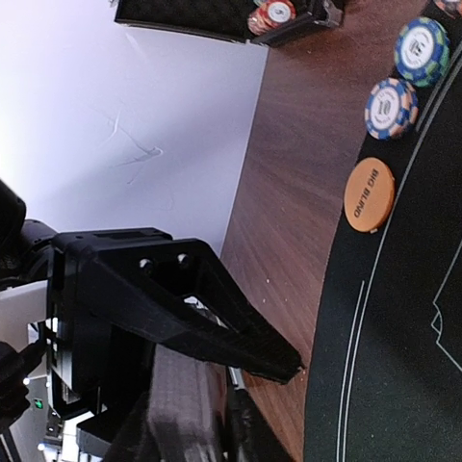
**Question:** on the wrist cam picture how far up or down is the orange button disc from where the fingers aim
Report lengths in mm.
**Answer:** Go 36 mm up.

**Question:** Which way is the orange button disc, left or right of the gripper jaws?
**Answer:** Right!

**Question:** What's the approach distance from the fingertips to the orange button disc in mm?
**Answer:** 119 mm along the approach axis.

